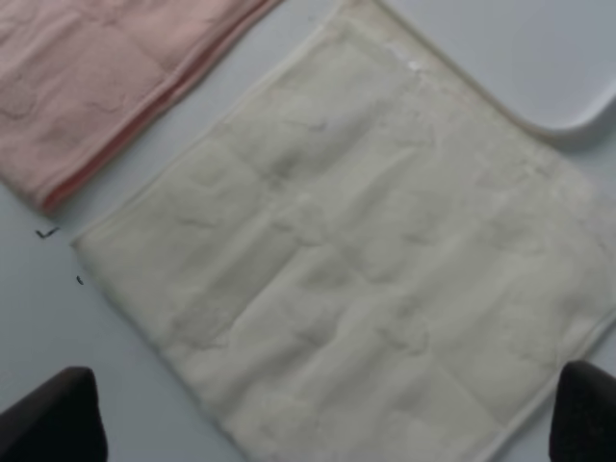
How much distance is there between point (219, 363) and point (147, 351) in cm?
4.4

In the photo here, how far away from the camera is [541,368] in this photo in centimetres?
32.5

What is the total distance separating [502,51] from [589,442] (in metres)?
0.329

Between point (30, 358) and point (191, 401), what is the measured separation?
0.329 feet

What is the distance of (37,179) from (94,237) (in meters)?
0.053

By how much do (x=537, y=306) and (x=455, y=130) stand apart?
11.7 cm

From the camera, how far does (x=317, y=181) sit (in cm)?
36.2

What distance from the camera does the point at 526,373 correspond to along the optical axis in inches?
12.80

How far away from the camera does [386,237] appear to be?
350 millimetres

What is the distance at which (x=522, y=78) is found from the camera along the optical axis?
371 millimetres

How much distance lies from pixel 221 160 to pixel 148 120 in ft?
0.185

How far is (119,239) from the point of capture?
36.0 cm

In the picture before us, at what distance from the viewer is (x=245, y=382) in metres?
0.333

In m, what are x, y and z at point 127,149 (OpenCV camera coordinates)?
(-0.115, -0.055, 0.375)

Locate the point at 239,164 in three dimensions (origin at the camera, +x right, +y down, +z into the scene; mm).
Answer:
(-43, -45, 368)

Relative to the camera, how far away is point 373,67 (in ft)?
1.245

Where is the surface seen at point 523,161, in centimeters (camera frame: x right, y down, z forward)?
(13.2, -4.5, 35.7)

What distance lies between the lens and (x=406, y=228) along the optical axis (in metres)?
0.351
